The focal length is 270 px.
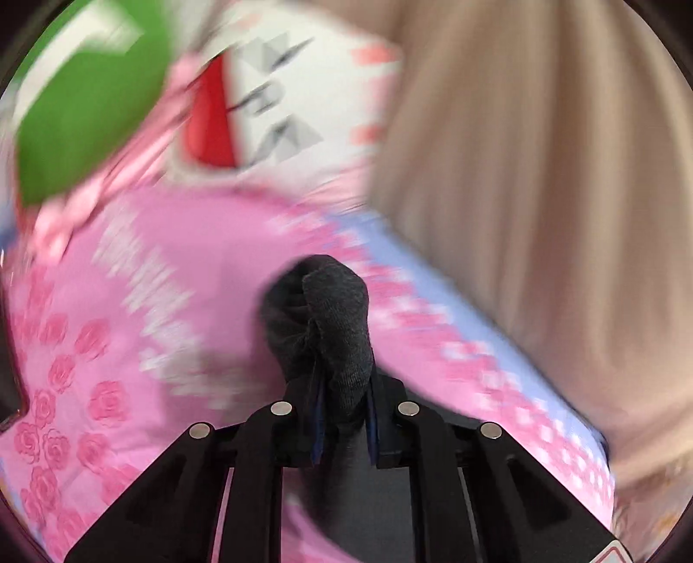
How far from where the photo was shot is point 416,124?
1.239ft

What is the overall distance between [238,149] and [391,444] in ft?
1.203

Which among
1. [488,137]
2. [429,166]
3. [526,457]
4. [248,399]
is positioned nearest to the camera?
[526,457]

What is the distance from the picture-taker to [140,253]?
22.0 centimetres

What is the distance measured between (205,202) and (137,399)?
0.275 meters

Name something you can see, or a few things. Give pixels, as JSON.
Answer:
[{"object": "pants", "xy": [328, 320]}]

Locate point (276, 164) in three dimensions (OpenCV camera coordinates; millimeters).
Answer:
(-102, -177, 339)

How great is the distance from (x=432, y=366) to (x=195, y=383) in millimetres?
278

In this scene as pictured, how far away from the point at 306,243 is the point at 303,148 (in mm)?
139

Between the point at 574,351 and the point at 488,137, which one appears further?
the point at 574,351

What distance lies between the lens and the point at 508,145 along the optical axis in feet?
0.979

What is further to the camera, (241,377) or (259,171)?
(259,171)

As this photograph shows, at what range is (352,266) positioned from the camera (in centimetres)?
38.5

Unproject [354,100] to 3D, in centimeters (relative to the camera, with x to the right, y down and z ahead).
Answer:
(0.9, -28.7, 33.2)

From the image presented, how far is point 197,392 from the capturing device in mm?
176

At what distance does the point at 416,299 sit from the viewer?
0.414 meters

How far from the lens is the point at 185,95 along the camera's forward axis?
10.18 inches

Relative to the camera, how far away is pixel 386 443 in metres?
0.064
